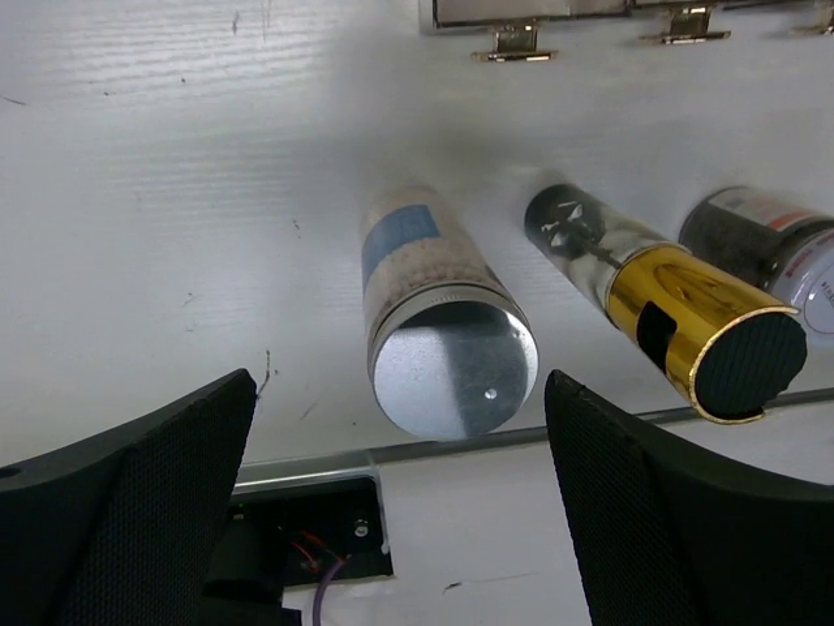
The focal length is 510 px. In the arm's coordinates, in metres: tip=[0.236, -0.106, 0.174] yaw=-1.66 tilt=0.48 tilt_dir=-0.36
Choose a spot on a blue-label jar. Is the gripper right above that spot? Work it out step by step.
Blue-label jar: pixel (437, 326)
Where the gripper would land: (391, 346)
Error right in the image ≈ 0.014 m
Error up in the image ≈ 0.006 m
Image right, in the arm's axes = (cos(yaw), sin(yaw)) = (cos(-1.66), sin(-1.66)) = (-0.089, -0.996)
Image up, in the arm's axes = (-sin(yaw), cos(yaw)) = (0.996, -0.089)
Move = error right · image right + error up · image up = 0.014 · (-0.089, -0.996) + 0.006 · (0.996, -0.089) = (0.005, -0.014) m
Target = tip + move = (0.236, -0.106) + (0.005, -0.014) = (0.241, -0.120) m
Distance to move = √(0.005² + (-0.014)²) = 0.015 m
Lined up (within 0.02 m)? 0.015 < 0.02, so yes
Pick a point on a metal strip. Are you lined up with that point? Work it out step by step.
Metal strip: pixel (521, 441)
Where the gripper would land: (391, 346)
Error right in the image ≈ 0.108 m
Error up in the image ≈ -0.165 m
Image right, in the arm's axes = (cos(yaw), sin(yaw)) = (cos(-1.66), sin(-1.66)) = (-0.089, -0.996)
Image up, in the arm's axes = (-sin(yaw), cos(yaw)) = (0.996, -0.089)
Move = error right · image right + error up · image up = 0.108 · (-0.089, -0.996) + (-0.165) · (0.996, -0.089) = (-0.174, -0.093) m
Target = tip + move = (0.236, -0.106) + (-0.174, -0.093) = (0.062, -0.199) m
Distance to move = √((-0.174)² + (-0.093)²) = 0.197 m
Lined up (within 0.02 m)? 0.197 ≥ 0.02, so no
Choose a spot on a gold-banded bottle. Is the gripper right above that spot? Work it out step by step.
Gold-banded bottle: pixel (678, 320)
Where the gripper would land: (391, 346)
Error right in the image ≈ 0.094 m
Error up in the image ≈ 0.008 m
Image right, in the arm's axes = (cos(yaw), sin(yaw)) = (cos(-1.66), sin(-1.66)) = (-0.089, -0.996)
Image up, in the arm's axes = (-sin(yaw), cos(yaw)) = (0.996, -0.089)
Move = error right · image right + error up · image up = 0.094 · (-0.089, -0.996) + 0.008 · (0.996, -0.089) = (0.000, -0.094) m
Target = tip + move = (0.236, -0.106) + (0.000, -0.094) = (0.236, -0.200) m
Distance to move = √(0.000² + (-0.094)²) = 0.094 m
Lined up (within 0.02 m)? 0.094 ≥ 0.02, so no
